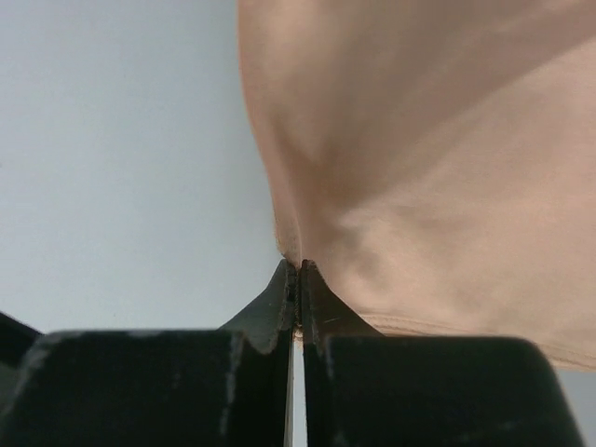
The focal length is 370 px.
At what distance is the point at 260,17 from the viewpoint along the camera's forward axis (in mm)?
132

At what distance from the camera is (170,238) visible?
17.7cm

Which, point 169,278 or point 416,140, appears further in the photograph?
point 169,278

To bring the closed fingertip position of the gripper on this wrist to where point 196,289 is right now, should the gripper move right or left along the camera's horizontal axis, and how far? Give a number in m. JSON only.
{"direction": "left", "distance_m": 0.053}

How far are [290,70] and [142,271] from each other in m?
0.12

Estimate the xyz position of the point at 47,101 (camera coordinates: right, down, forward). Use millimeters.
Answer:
(-108, -50, 155)

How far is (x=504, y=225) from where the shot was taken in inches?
6.02

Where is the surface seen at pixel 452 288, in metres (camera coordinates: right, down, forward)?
(0.070, 0.032, 0.167)

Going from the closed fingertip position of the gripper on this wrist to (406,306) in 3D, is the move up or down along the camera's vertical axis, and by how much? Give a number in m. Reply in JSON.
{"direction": "down", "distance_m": 0.025}

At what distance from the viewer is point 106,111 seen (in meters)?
0.15

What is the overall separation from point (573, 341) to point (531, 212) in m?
0.07

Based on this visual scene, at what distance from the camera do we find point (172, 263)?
0.18 m

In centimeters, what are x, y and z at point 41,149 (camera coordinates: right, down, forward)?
(-11.8, -3.1, 16.5)

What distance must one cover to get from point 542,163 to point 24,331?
0.29 metres

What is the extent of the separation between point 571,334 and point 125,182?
218 mm

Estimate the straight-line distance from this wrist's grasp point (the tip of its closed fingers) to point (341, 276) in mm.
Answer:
28

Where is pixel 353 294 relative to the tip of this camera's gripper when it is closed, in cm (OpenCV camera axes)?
(2.6, 1.9, 2.1)

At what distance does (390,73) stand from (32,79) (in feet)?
0.48

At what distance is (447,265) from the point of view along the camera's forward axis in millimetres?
163

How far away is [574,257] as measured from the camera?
153 millimetres

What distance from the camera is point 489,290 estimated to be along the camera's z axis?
16.5 cm

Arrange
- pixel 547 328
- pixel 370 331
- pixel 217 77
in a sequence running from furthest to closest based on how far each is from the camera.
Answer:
pixel 547 328 → pixel 217 77 → pixel 370 331

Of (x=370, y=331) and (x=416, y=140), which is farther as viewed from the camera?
(x=416, y=140)

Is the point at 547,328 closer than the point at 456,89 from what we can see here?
No

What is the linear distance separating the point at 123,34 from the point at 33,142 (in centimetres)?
6.8

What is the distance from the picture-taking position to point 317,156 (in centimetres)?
14.9

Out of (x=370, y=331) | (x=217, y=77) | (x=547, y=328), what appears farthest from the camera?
(x=547, y=328)
